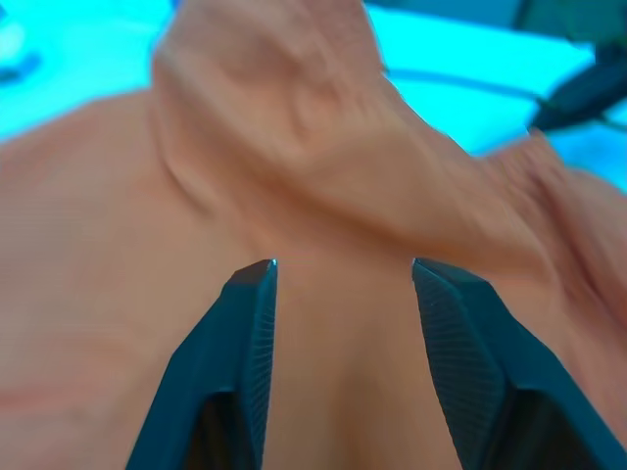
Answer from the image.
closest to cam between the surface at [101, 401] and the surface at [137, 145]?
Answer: the surface at [101, 401]
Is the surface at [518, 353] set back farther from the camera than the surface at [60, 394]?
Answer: nope
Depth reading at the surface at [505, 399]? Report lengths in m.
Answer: about 0.061 m
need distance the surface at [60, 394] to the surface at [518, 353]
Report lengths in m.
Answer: about 0.163 m
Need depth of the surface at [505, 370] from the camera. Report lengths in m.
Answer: about 0.060 m
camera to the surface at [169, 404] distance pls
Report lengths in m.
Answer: about 0.059 m
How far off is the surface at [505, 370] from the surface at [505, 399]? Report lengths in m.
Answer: about 0.005 m
